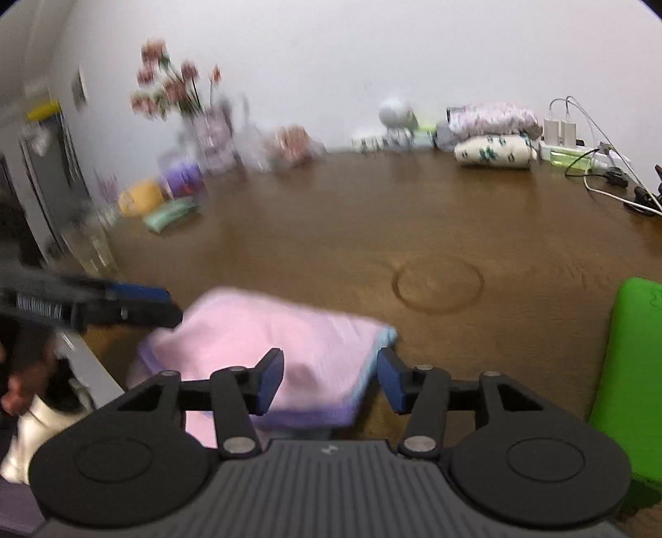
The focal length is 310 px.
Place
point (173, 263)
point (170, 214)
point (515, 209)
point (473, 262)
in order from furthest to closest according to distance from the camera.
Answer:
1. point (170, 214)
2. point (173, 263)
3. point (515, 209)
4. point (473, 262)

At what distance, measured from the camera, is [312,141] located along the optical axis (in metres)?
0.88

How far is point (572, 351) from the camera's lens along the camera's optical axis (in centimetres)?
15.5

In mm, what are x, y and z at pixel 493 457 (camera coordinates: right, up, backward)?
(30, -33, -45)

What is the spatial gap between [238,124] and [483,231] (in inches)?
39.16

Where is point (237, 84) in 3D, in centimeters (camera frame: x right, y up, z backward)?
(-32.7, 68.7, -88.8)

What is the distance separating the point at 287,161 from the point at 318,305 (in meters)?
0.62

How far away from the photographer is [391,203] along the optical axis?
1.352 ft

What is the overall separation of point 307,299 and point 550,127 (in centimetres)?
59.5

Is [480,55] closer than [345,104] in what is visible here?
Yes

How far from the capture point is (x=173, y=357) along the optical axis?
0.669 feet

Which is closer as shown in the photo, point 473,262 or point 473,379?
point 473,379

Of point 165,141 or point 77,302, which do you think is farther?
point 165,141

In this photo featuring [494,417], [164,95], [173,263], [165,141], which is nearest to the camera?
[494,417]

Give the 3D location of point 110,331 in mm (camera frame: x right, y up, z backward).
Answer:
(-261, -60, -295)

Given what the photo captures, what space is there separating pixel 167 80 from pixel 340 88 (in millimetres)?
592

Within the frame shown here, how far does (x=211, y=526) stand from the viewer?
32 millimetres

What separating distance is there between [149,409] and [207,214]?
0.55m

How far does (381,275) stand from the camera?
0.27 metres

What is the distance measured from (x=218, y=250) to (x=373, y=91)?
0.61 metres

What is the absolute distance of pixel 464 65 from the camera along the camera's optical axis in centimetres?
54.5

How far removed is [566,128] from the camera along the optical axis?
0.43 m

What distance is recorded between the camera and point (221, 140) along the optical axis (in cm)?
97.9
